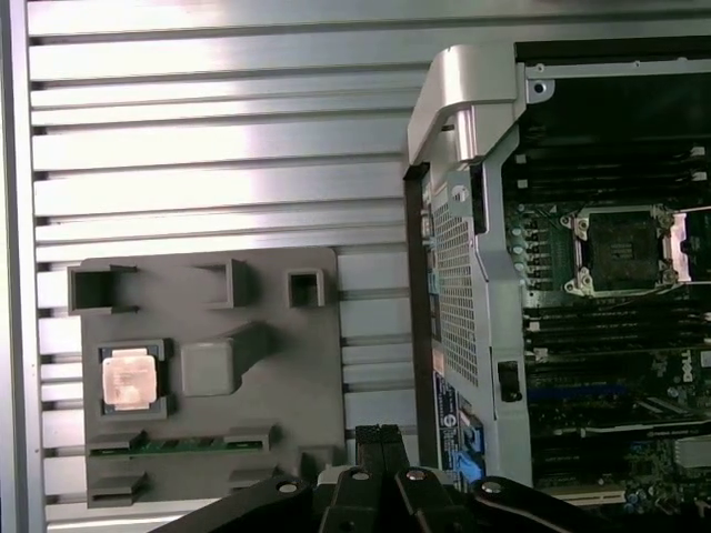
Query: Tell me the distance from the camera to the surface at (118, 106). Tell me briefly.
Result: 38.4 centimetres.
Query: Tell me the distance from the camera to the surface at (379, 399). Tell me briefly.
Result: 38.0 centimetres.
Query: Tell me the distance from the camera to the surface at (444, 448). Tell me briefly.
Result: 36.4 centimetres.
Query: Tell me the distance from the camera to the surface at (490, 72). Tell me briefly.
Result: 21.6 centimetres.
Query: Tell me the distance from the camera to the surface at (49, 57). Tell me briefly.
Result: 38.4 centimetres.
